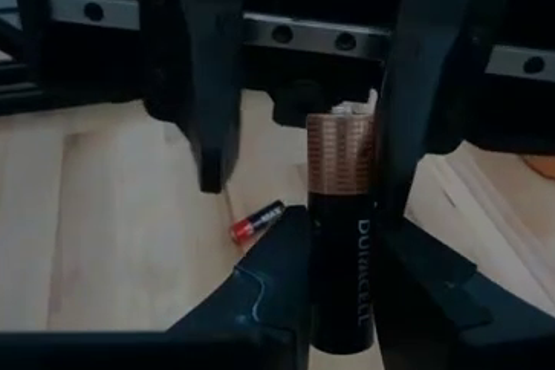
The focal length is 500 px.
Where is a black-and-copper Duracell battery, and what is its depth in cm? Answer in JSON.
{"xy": [341, 130], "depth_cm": 9.4}
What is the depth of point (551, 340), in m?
0.040
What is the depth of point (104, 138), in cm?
46.7
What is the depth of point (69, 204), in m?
0.402
